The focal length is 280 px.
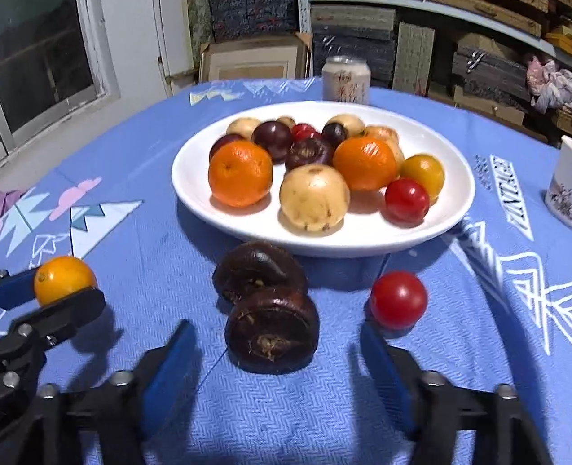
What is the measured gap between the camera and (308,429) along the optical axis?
0.100m

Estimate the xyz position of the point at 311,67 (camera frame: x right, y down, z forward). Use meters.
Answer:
(0.131, -0.820, 1.190)

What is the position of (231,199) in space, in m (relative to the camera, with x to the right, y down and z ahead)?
(-0.037, -0.023, 0.185)

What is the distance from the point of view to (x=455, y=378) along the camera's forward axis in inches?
4.28

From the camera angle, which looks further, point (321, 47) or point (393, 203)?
point (321, 47)

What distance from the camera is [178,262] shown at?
7.09 inches

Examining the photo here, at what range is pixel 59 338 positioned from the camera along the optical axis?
0.083m

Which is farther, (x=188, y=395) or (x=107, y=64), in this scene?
(x=107, y=64)

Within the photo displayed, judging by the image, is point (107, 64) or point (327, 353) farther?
point (107, 64)

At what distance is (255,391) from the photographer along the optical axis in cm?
11.5

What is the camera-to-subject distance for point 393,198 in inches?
6.92

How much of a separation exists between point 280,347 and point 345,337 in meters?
0.041

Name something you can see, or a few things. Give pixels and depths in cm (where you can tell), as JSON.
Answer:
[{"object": "dark fruit", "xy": [271, 329], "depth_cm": 11.0}, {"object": "tablecloth", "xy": [277, 439], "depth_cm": 9.7}, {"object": "plate", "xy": [205, 197]}]

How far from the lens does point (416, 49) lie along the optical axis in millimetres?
923

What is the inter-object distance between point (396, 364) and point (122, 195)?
0.938ft

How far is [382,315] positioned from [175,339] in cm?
9.6

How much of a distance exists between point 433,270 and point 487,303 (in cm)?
4.6

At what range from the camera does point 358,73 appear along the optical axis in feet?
0.980
